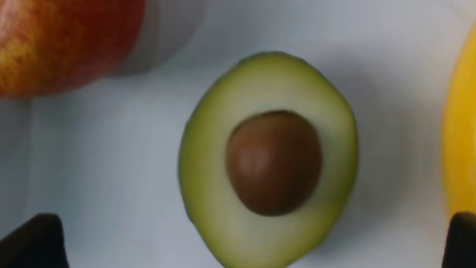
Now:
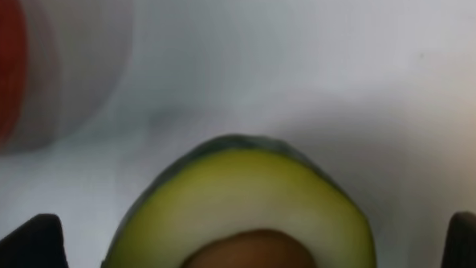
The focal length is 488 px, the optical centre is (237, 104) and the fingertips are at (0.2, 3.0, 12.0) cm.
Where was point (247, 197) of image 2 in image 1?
[275, 86]
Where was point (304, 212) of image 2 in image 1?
[311, 101]
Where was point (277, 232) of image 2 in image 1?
[294, 113]
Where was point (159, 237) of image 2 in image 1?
[221, 109]
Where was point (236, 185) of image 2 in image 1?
[269, 78]
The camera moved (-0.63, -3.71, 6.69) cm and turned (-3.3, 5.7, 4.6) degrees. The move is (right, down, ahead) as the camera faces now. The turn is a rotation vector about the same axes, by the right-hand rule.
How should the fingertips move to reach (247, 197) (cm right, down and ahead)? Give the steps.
Match in image 1: (275, 86)
Lens distortion: small
Corrected for the turn = (275, 86) rotated by (3.3, -5.7, -4.6) degrees = (224, 57)
Shift in y = 57 - 197 = -140 px
Pixels from centre = 57 - 104 = -47 px
Depth = (focal length × move down - pixels from centre × move ahead) / shift = (488 × (-3.71) - (-47) × 6.69) / (-140) = (-1810.48 - (-314.43)) / (-140) = -1496.05 / (-140) = 10.7 cm
Right of the camera = (x - centre x) × depth / focal length = (247 - 237) × 10.7 / 488 = 0.2 cm
Down from the camera = (y - centre y) × depth / focal length = (197 - 104) × 10.7 / 488 = 2.0 cm
Offset = (right, down, depth) - fingertips = (0.2, 2.0, 10.7) - (0.2, 3.0, 12.0) = (0.0, -1.0, -1.3) cm
Between the fingers? maybe
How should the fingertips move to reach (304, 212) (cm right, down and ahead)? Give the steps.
Match in image 1: (311, 101)
Lens distortion: small
Corrected for the turn = (311, 101) rotated by (3.3, -5.7, -4.6) degrees = (260, 69)
Shift in y = 69 - 212 = -143 px
Pixels from centre = 69 - 104 = -35 px
Depth = (focal length × move down - pixels from centre × move ahead) / shift = (488 × (-3.71) - (-35) × 6.69) / (-143) = (-1810.48 - (-234.15)) / (-143) = -1576.33 / (-143) = 11.0 cm
Right of the camera = (x - centre x) × depth / focal length = (304 - 237) × 11.0 / 488 = 1.5 cm
Down from the camera = (y - centre y) × depth / focal length = (212 - 104) × 11.0 / 488 = 2.4 cm
Offset = (right, down, depth) - fingertips = (1.5, 2.4, 11.0) - (0.2, 3.0, 12.0) = (1.3, -0.6, -1.0) cm
Between the fingers? yes
